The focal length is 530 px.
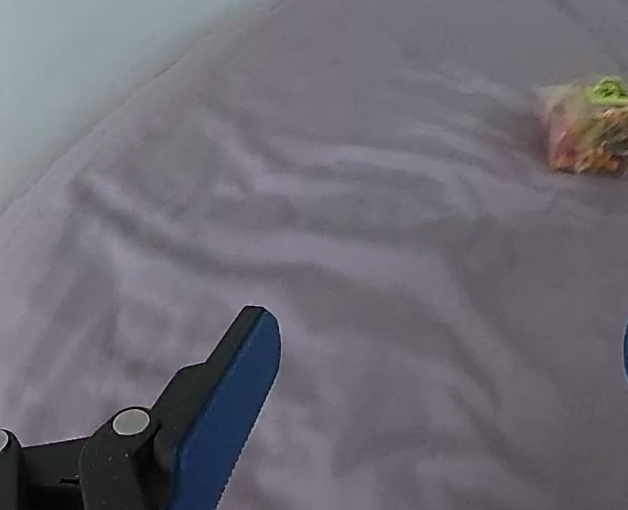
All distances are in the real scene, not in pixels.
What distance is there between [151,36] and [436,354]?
4.260 ft

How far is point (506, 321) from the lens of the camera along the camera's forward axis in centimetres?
27.3

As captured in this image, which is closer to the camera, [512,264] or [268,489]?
[268,489]

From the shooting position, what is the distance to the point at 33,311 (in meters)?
0.290

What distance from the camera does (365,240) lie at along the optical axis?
31.5 cm

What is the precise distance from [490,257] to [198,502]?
0.865 ft

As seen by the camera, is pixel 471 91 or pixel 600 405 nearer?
pixel 600 405

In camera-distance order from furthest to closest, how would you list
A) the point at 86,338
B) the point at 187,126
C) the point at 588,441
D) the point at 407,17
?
the point at 407,17 > the point at 187,126 > the point at 86,338 > the point at 588,441

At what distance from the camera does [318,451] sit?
0.233 meters

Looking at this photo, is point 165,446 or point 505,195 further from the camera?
point 505,195

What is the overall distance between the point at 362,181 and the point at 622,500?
25.4 cm

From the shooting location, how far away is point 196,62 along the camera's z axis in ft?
1.594

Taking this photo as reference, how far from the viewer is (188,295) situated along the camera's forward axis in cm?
29.6

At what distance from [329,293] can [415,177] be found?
11.5 centimetres

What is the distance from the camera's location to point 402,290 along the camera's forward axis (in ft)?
0.950

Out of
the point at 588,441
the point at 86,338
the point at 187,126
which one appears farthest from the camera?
the point at 187,126

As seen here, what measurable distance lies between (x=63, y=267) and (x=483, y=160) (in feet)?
0.985

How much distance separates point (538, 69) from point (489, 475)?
1.306ft

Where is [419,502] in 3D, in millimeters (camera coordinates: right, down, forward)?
(40, 110, 213)

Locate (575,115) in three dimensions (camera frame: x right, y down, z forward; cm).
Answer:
(19.5, -10.4, 35.5)

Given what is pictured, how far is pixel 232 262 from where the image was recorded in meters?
0.311

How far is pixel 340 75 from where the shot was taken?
459 millimetres

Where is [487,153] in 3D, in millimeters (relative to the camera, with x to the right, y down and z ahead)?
(128, -75, 375)
